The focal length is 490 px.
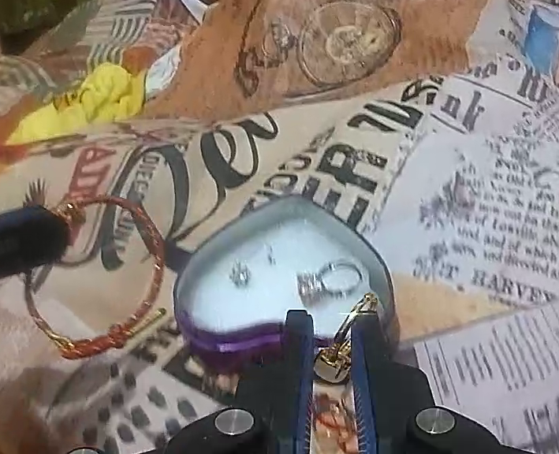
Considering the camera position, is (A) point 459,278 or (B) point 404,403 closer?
(B) point 404,403

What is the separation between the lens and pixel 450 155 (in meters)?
0.302

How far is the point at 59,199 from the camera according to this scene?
1.162ft

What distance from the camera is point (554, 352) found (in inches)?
7.94

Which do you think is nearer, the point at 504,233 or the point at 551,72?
the point at 504,233

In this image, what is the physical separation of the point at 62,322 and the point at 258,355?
122 millimetres

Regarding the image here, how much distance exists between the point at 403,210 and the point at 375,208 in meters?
0.017

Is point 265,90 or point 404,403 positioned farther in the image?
point 265,90

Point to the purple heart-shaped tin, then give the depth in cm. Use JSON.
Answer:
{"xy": [282, 293], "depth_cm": 23.1}

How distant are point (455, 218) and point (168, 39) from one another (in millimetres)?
859

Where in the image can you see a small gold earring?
(338,353)

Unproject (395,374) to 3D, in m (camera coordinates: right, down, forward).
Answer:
(0.023, 0.030, 0.094)

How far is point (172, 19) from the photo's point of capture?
979mm

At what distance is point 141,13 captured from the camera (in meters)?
0.989

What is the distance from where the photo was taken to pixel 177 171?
35.2 centimetres

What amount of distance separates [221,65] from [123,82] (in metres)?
0.154

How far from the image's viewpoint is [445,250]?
0.854 feet

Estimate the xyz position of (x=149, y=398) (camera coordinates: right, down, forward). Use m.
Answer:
(-0.061, 0.079, 0.211)

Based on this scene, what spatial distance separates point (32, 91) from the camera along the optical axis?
85.8 cm
